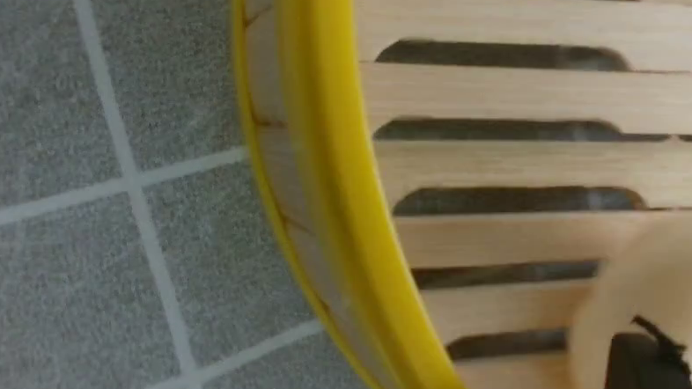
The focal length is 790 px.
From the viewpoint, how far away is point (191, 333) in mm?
165

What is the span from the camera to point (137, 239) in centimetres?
16.1

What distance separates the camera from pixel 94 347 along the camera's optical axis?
160mm

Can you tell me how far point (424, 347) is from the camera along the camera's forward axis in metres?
0.11

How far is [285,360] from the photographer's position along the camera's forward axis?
0.560 feet

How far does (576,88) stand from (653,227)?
3.4 centimetres

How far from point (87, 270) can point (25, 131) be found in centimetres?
2.9

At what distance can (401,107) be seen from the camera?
14.3cm

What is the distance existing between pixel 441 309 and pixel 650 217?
0.164ft

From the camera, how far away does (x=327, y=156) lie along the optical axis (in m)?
0.11

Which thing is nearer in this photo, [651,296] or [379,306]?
[379,306]

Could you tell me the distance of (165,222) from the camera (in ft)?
0.53

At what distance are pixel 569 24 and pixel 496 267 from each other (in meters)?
0.05

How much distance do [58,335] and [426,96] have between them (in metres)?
0.08

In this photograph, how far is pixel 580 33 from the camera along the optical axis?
0.507ft

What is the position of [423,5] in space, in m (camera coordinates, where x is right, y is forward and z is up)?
(0.014, 0.146, 0.035)

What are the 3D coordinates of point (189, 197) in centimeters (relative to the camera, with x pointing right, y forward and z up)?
(-3.2, 16.4, -0.1)

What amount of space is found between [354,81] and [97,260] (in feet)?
0.25

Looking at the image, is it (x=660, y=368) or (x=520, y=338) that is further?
(x=520, y=338)

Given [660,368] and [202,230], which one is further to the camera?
[202,230]

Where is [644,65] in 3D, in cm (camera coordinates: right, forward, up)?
(6.0, 15.7, 2.6)
